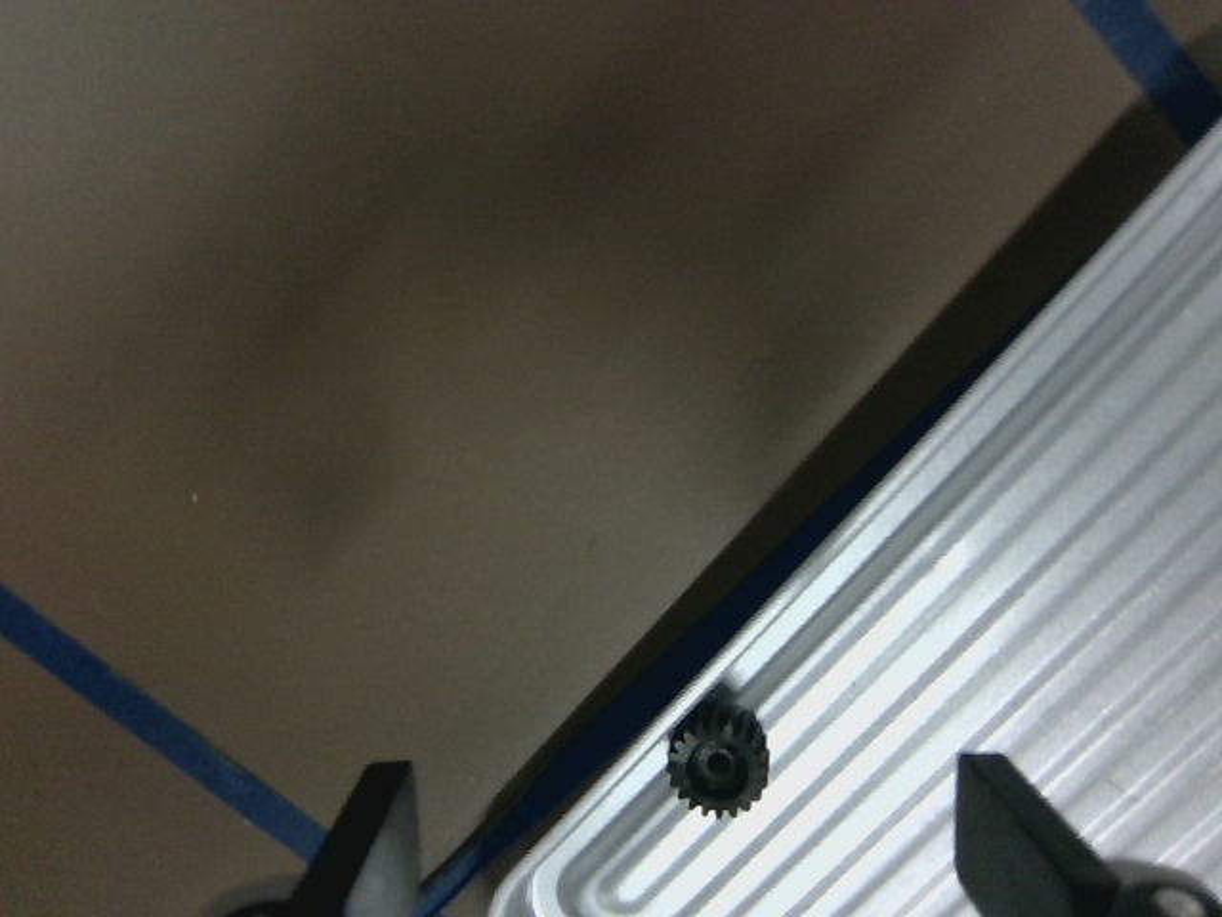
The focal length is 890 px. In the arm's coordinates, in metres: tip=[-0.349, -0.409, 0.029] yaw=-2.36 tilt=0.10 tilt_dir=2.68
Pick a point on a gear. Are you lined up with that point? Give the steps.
Gear: pixel (718, 749)
Going straight down, the gripper lands at: (662, 682)
Offset right in the picture ≈ 0.011 m
Offset up in the picture ≈ -0.010 m
Picture right, in the arm's axes = (cos(yaw), sin(yaw)) = (cos(-2.36), sin(-2.36)) = (-0.710, -0.704)
Picture up, in the arm's axes = (-sin(yaw), cos(yaw)) = (0.704, -0.710)
Move = offset right × picture right + offset up × picture up = 0.011 × (-0.710, -0.704) + (-0.010) × (0.704, -0.710) = (-0.015, -0.001) m
Goal = tip + move = (-0.349, -0.409) + (-0.015, -0.001) = (-0.364, -0.410) m
Distance to move = √((-0.015)² + (-0.001)²) = 0.015 m
Lined up (within 0.02 m)? 0.015 < 0.02, so yes
